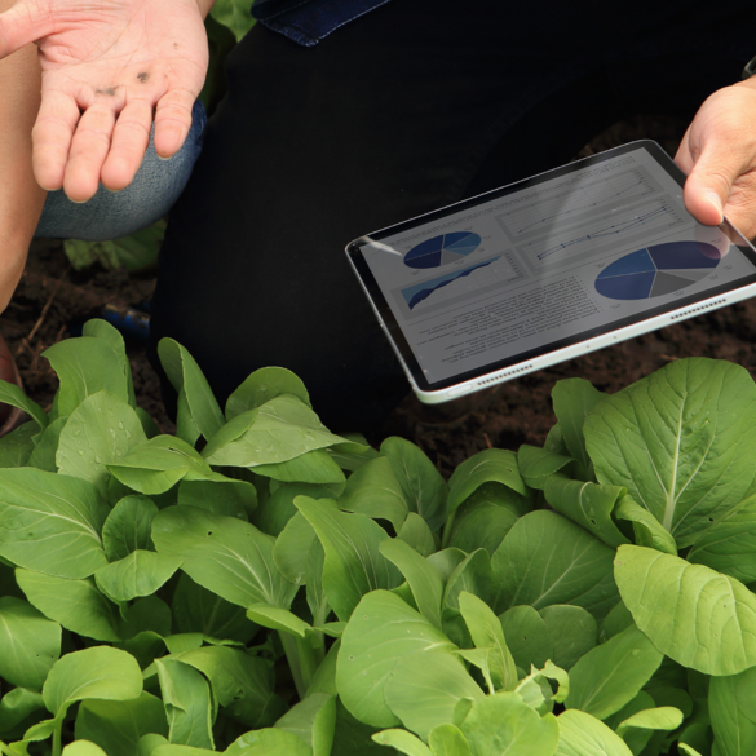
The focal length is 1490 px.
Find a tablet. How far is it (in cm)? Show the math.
Location: (547, 269)
Opposite edges: (376, 310), (733, 229)
Size in the image = √((733 - 376)² + (310 - 229)²) = 366 px
Physical size ≈ 21.2 cm
Distance = focal length · physical size / size in the image = 1490 · 21.2 / 366 = 86.3 cm
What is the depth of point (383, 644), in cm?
69.4
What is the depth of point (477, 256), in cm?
89.5
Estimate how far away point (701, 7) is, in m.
0.97
